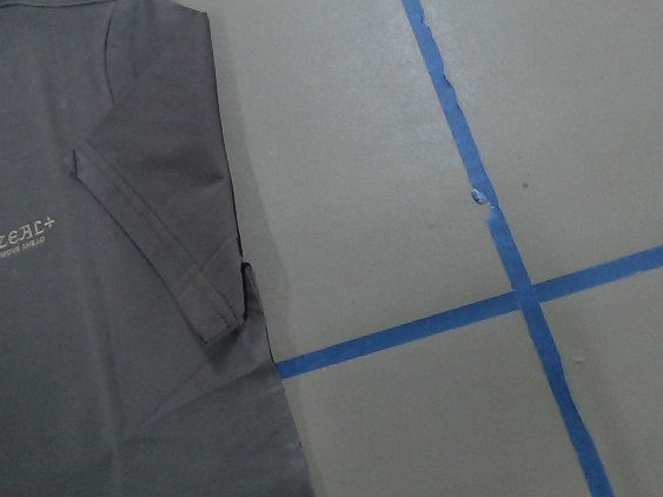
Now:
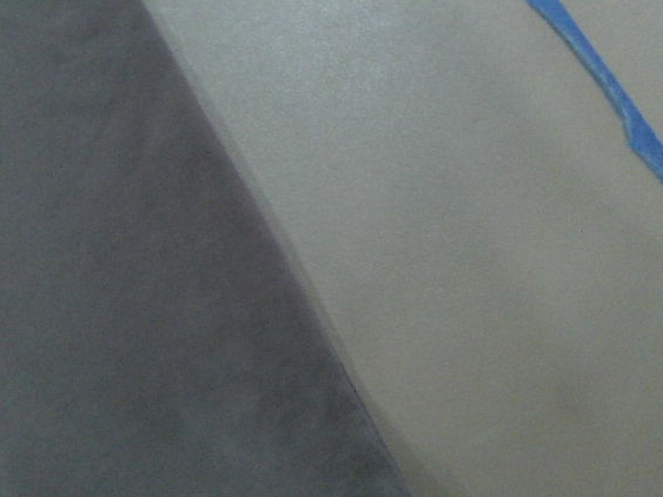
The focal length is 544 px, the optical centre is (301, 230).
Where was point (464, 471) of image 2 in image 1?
out of view
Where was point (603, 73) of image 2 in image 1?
out of view
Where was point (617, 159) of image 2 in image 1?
out of view
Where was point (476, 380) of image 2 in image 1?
out of view
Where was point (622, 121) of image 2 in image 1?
out of view
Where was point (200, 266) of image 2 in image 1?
out of view
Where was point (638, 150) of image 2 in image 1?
out of view
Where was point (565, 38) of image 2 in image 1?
out of view
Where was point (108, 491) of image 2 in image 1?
out of view
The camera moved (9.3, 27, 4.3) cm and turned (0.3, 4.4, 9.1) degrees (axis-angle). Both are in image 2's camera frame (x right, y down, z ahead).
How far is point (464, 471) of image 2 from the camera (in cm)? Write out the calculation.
In image 1: out of view, so can't triangulate
Depth ≈ 17.6 cm
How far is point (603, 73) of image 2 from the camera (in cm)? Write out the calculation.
In image 1: out of view, so can't triangulate
Depth ≈ 19.3 cm
